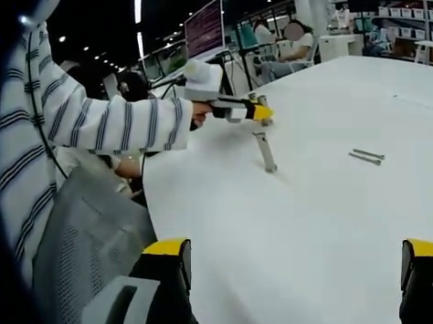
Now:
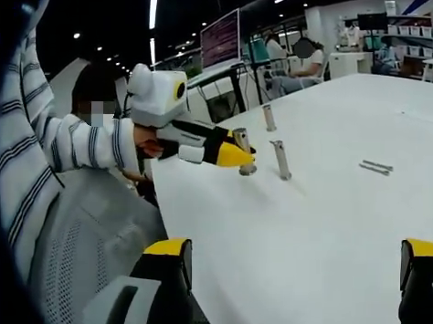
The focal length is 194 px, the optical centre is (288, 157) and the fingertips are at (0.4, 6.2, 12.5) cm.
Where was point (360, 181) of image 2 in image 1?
[351, 171]
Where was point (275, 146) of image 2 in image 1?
[258, 138]
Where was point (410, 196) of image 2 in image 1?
[404, 187]
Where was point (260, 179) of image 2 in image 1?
[247, 171]
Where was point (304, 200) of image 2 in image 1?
[293, 193]
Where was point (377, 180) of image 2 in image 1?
[368, 170]
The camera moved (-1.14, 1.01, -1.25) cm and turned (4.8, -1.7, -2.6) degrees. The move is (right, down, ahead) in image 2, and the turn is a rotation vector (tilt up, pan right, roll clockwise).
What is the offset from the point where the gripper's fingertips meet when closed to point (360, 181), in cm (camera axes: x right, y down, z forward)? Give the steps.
Match in image 1: (351, 171)
Lens distortion: too large to triangulate
Depth ~ 26.8 cm
Right of the camera ~ 10.5 cm
Down from the camera ~ 3.5 cm
From the fingertips = (right, down, depth) - fingertips = (10.5, 3.5, 26.8) - (0.4, 6.2, 12.5) = (10.1, -2.7, 14.3) cm
Between the fingers? no
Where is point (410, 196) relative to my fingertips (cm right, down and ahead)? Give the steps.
Match in image 1: (404, 187)
Lens distortion: too large to triangulate
Depth ~ 22.0 cm
Right of the camera ~ 16.4 cm
Down from the camera ~ 5.3 cm
From the fingertips = (right, down, depth) - fingertips = (16.4, 5.3, 22.0) - (0.4, 6.2, 12.5) = (16.0, -0.9, 9.5) cm
Between the fingers? no
